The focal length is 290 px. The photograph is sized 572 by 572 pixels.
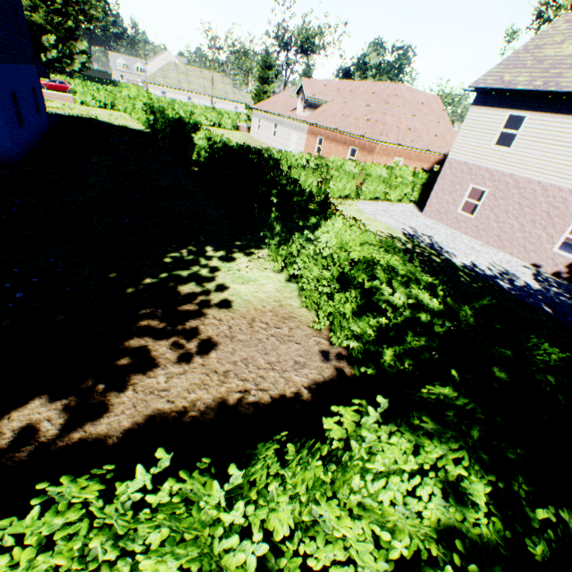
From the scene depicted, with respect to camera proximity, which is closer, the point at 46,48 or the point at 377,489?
the point at 377,489

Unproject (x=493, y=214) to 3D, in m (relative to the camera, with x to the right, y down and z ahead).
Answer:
(10.97, -3.80, 15.09)

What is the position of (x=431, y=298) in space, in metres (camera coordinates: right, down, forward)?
(2.21, 0.18, 4.35)

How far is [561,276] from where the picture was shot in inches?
511

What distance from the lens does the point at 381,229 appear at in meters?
14.3

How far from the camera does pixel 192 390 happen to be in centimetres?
466

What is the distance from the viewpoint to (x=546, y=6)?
2123 cm

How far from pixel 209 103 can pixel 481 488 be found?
241ft

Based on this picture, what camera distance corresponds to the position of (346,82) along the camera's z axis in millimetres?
30094

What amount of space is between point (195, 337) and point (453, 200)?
1725cm

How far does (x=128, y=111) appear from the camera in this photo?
30.4 metres

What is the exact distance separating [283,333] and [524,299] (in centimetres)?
950

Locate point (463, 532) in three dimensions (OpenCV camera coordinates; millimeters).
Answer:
(1131, 1570, 1823)

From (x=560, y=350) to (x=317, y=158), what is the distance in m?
13.1

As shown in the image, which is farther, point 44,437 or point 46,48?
point 46,48

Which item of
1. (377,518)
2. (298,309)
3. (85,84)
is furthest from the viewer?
(85,84)

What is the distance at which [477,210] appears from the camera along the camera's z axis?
15758 mm

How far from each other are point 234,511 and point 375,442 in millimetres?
1196

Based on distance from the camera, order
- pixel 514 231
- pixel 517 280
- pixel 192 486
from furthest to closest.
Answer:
1. pixel 514 231
2. pixel 517 280
3. pixel 192 486

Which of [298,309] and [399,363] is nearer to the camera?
[399,363]

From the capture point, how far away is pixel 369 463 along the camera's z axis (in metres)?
1.98

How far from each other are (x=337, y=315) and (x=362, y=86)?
3058 centimetres

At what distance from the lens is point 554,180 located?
1287 cm
